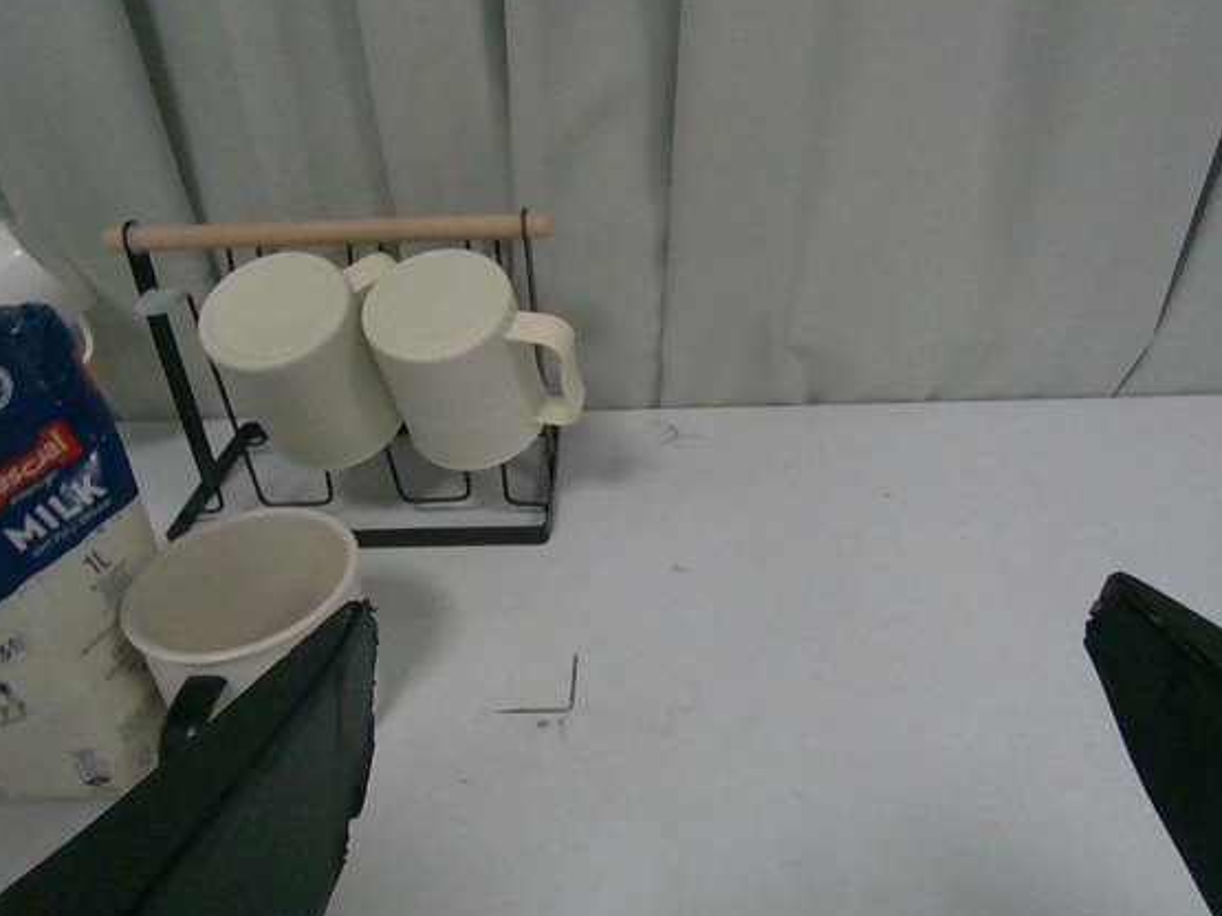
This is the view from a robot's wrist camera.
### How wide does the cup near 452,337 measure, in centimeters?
Maybe 8.7 centimeters.

